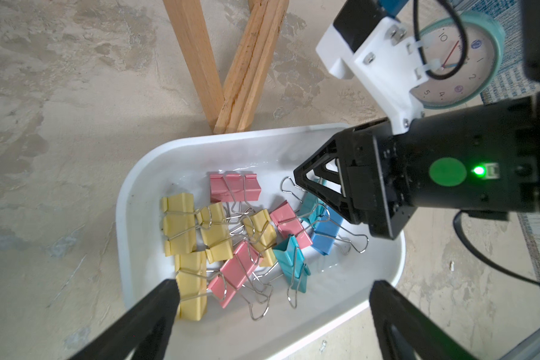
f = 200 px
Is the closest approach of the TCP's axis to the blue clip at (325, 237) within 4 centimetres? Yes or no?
no
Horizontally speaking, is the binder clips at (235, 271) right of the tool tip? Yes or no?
no
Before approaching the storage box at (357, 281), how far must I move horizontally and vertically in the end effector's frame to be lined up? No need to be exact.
right by 8 centimetres, down by 10 centimetres
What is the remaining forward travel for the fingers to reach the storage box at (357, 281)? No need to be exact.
about 8 centimetres
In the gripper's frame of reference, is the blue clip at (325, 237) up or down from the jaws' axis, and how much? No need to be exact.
down by 8 centimetres
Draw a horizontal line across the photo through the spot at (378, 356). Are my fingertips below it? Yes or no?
no
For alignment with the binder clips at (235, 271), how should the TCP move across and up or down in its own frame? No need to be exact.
left by 4 centimetres, down by 7 centimetres
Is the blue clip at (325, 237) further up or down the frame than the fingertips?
up
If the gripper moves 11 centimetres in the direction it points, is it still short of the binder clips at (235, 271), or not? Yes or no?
no
